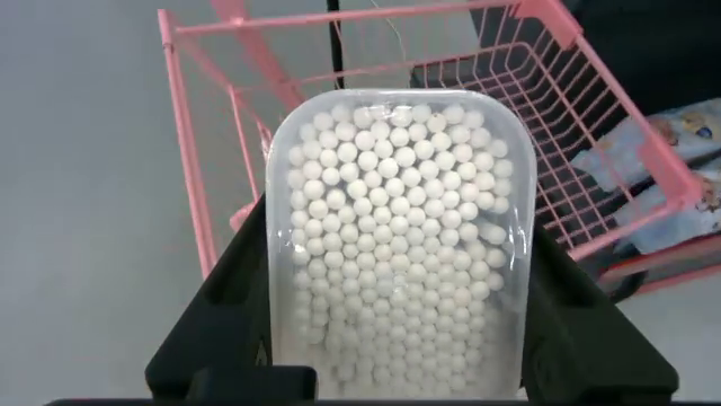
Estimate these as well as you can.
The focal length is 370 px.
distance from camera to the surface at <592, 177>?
59.9 cm
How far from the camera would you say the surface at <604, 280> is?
57.1 cm
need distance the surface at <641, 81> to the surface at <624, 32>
9.7 cm
